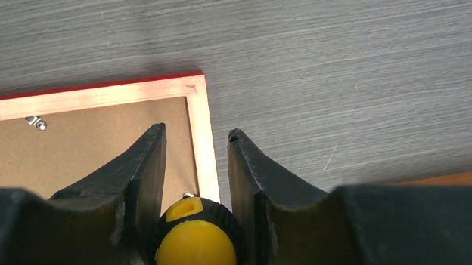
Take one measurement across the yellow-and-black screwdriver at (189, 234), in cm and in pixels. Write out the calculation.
True span ≈ 2.6 cm
Edges: (151, 234), (241, 234)
Apparent span = 241 - 151 = 90 px
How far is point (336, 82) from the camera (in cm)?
27.8
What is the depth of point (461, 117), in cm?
29.5
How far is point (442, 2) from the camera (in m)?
0.270
